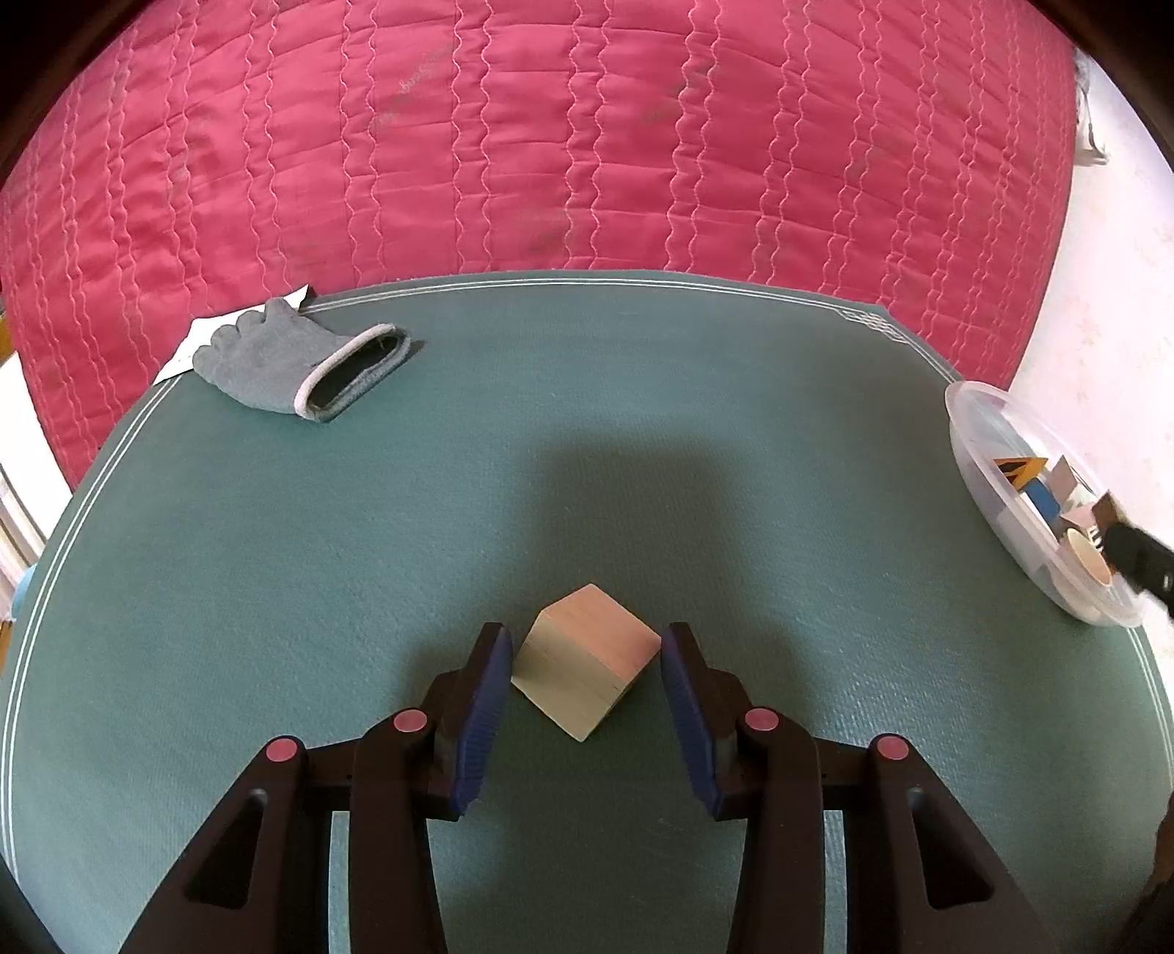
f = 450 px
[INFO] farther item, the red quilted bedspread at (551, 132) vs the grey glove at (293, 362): the red quilted bedspread
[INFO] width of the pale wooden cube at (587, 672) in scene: 3.0 cm
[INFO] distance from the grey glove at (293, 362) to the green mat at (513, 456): 15.9 cm
